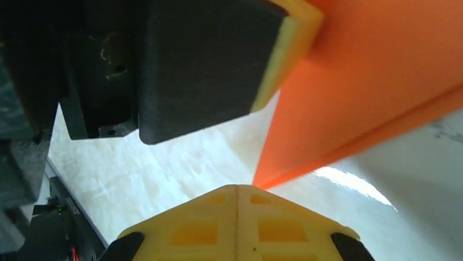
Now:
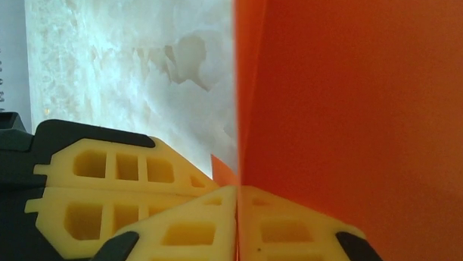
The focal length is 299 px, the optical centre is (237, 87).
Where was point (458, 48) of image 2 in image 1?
out of view
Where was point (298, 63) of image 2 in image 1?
out of view
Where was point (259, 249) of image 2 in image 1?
on the gripper
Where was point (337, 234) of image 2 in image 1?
on the gripper
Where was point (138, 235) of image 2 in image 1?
on the gripper
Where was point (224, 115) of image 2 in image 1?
out of view
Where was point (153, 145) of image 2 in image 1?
moved
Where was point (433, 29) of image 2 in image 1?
out of view
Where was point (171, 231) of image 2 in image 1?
on the gripper
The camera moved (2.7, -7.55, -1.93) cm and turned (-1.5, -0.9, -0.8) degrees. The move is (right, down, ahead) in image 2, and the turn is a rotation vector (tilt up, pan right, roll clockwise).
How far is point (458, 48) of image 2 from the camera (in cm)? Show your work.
Match in image 1: out of view, so can't triangulate
Depth ≈ 7.0 cm
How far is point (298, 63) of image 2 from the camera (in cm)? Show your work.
Match in image 1: out of view, so can't triangulate
Depth ≈ 10.3 cm
